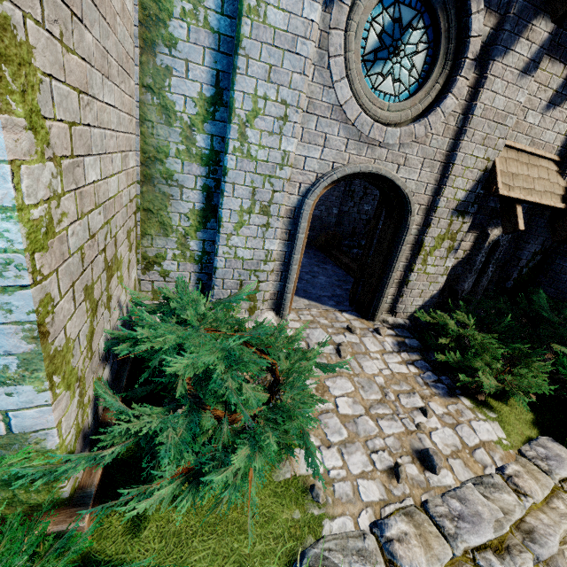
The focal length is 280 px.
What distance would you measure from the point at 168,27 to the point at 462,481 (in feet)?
21.1

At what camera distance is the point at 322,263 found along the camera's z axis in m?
9.09

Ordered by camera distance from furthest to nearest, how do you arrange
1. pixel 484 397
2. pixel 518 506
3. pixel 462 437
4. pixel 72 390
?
1. pixel 484 397
2. pixel 462 437
3. pixel 518 506
4. pixel 72 390

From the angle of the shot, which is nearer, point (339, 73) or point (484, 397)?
point (339, 73)

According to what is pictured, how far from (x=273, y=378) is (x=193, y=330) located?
987mm

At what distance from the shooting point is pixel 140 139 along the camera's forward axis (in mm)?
3695

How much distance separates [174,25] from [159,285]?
3.39 meters

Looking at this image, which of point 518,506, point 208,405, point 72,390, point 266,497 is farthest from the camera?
point 518,506

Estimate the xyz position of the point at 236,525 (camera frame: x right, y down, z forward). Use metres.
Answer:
(-0.42, 2.18, 2.55)

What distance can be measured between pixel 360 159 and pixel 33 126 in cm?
421

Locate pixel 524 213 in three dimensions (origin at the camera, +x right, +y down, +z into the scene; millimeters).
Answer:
(5240, -1515, 6176)

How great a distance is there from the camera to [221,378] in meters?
2.45

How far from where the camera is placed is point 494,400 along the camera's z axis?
4703 millimetres

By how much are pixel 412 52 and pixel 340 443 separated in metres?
5.66

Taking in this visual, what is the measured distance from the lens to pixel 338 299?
673cm

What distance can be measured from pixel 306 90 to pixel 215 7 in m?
1.38

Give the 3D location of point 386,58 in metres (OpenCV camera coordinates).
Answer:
(1.54, -3.37, 4.24)

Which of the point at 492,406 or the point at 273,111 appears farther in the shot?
the point at 492,406

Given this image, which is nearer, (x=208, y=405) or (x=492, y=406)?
(x=208, y=405)

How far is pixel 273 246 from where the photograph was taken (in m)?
4.62

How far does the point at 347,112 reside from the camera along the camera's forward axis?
414 cm

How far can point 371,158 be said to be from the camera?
457 centimetres

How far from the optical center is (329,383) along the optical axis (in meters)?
4.23
